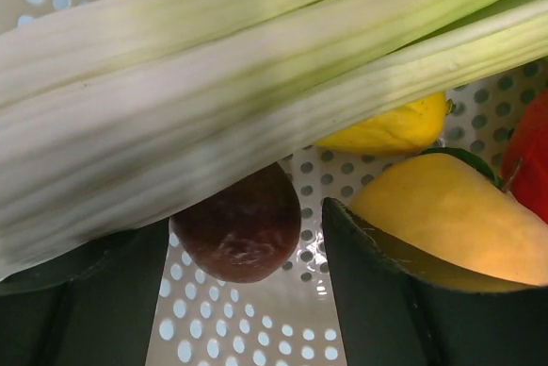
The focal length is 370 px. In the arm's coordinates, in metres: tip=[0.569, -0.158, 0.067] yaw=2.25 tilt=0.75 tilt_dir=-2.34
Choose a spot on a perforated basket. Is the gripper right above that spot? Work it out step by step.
Perforated basket: pixel (243, 349)
Where the gripper would land: (245, 202)
Gap right in the picture ~ -0.003 m
Gap up in the picture ~ -0.074 m
Picture right, in the arm's axes = (cos(yaw), sin(yaw)) = (cos(2.25), sin(2.25)) = (-0.628, 0.778)
Picture up, in the arm's axes = (-sin(yaw), cos(yaw)) = (-0.778, -0.628)
Move = gap right * picture right + gap up * picture up = -0.003 * (-0.628, 0.778) + (-0.074) * (-0.778, -0.628) = (0.059, 0.044) m
New position = tip + move = (0.569, -0.158) + (0.059, 0.044) = (0.628, -0.114) m
Length of the move = sqrt(0.059**2 + 0.044**2) = 0.074 m
Lined up (within 0.02 m)? 0.074 >= 0.02, so no
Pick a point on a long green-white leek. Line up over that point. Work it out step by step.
Long green-white leek: pixel (55, 169)
Where the gripper would land: (245, 202)
Gap right in the picture ~ -0.039 m
Gap up in the picture ~ 0.023 m
Picture right, in the arm's axes = (cos(yaw), sin(yaw)) = (cos(2.25), sin(2.25)) = (-0.628, 0.778)
Picture up, in the arm's axes = (-sin(yaw), cos(yaw)) = (-0.778, -0.628)
Move = gap right * picture right + gap up * picture up = -0.039 * (-0.628, 0.778) + 0.023 * (-0.778, -0.628) = (0.007, -0.045) m
New position = tip + move = (0.569, -0.158) + (0.007, -0.045) = (0.576, -0.203) m
Length of the move = sqrt(0.007**2 + (-0.045)**2) = 0.046 m
Already lined up (within 0.02 m)? 0.046 >= 0.02, so no
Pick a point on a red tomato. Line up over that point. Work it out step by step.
Red tomato: pixel (527, 145)
Where the gripper would land: (245, 202)
Gap right in the picture ~ 0.105 m
Gap up in the picture ~ 0.023 m
Picture right, in the arm's axes = (cos(yaw), sin(yaw)) = (cos(2.25), sin(2.25)) = (-0.628, 0.778)
Picture up, in the arm's axes = (-sin(yaw), cos(yaw)) = (-0.778, -0.628)
Move = gap right * picture right + gap up * picture up = 0.105 * (-0.628, 0.778) + 0.023 * (-0.778, -0.628) = (-0.084, 0.067) m
New position = tip + move = (0.569, -0.158) + (-0.084, 0.067) = (0.485, -0.091) m
Length of the move = sqrt((-0.084)**2 + 0.067**2) = 0.107 m
Already lined up (within 0.02 m)? 0.107 >= 0.02, so no
